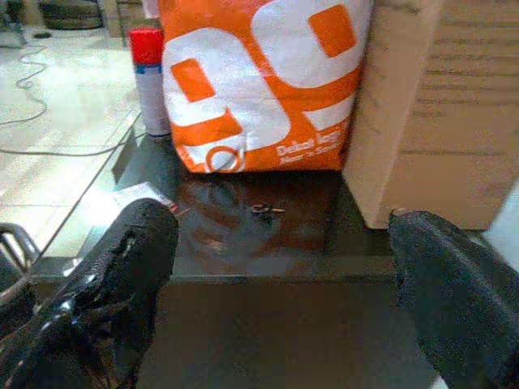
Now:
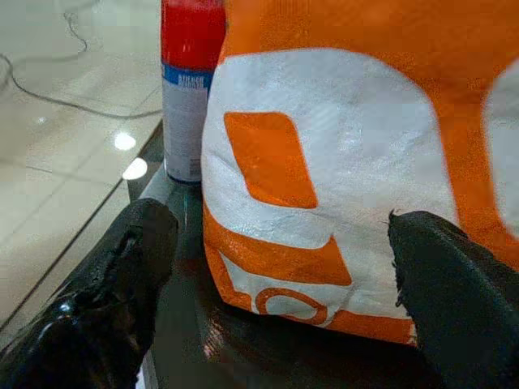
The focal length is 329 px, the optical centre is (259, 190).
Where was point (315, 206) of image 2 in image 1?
[214, 93]
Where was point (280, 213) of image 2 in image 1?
[202, 103]
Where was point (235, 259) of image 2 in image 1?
[192, 142]
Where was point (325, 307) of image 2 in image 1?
[237, 151]
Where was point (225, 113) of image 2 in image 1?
[170, 67]
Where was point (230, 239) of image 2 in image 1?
[187, 131]
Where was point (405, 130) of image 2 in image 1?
[236, 51]
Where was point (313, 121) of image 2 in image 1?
[204, 58]
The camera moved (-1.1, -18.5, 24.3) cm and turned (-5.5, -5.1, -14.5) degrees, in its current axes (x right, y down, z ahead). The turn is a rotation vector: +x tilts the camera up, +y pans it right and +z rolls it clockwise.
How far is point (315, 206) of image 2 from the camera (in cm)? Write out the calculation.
In image 1: (214, 93)
Lens distortion: small
Without the rotation = (214, 93) rotated by (5.5, 5.1, 14.5) degrees = (273, 54)
Disparity in y = 54 - 206 = -152 px
Pixels from centre = 54 - 190 = -136 px
Depth = (focal length * move down - pixels from centre * move ahead) / disparity = (329 * (-18.5) - (-136) * 24.3) / (-152) = (-6086.5 - (-3304.8)) / (-152) = -2781.7 / (-152) = 18.3 cm
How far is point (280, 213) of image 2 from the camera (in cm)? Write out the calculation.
In image 1: (202, 103)
Lens distortion: small
Without the rotation = (202, 103) rotated by (5.5, 5.1, 14.5) degrees = (258, 61)
Disparity in y = 61 - 213 = -152 px
Pixels from centre = 61 - 190 = -129 px
Depth = (focal length * move down - pixels from centre * move ahead) / disparity = (329 * (-18.5) - (-129) * 24.3) / (-152) = (-6086.5 - (-3134.7)) / (-152) = -2951.8 / (-152) = 19.4 cm
